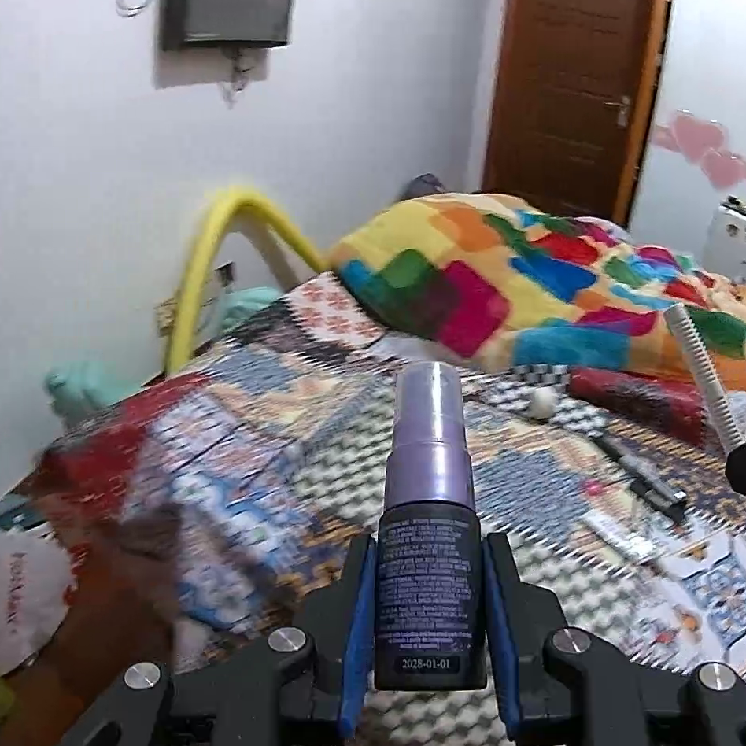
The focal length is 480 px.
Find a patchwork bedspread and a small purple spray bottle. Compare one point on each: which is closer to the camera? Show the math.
Patchwork bedspread: pixel (489, 277), depth ≈ 81.9 cm
Small purple spray bottle: pixel (428, 625), depth ≈ 9.4 cm
Depths: 9.4 < 81.9
Closer to the camera: small purple spray bottle
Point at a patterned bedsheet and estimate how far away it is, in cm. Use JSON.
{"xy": [227, 486], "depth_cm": 40.5}
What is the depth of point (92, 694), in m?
0.62
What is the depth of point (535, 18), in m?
2.00
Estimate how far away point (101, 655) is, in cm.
68.0
